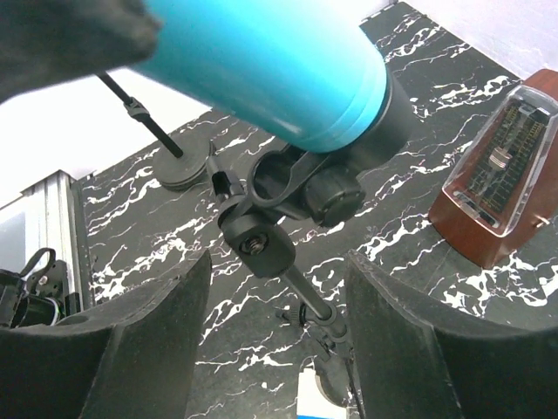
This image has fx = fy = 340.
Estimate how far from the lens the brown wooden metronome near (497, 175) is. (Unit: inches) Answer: around 11.8 in
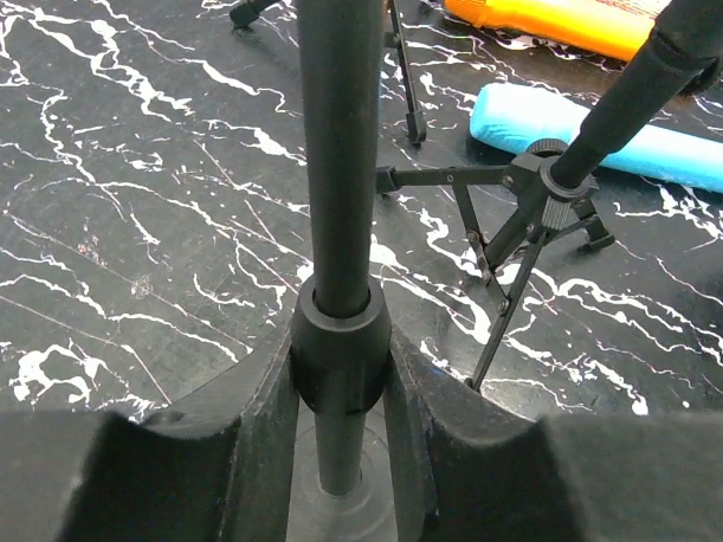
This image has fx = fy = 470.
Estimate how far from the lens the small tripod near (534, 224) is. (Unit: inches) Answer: around 8.3 in
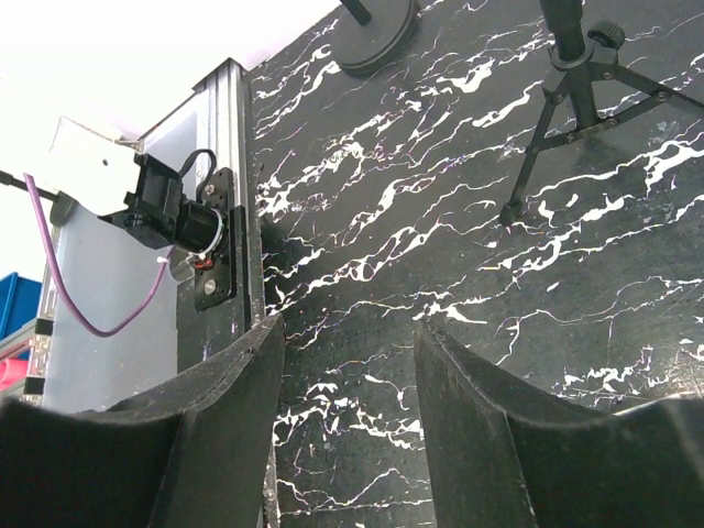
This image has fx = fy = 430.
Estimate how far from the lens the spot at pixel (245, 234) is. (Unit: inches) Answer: around 21.5 in
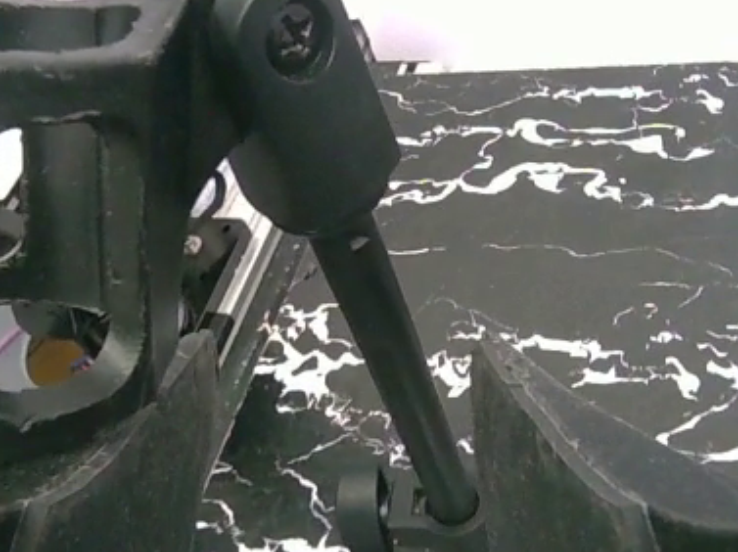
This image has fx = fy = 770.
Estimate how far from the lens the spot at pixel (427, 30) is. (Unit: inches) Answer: around 23.5 in
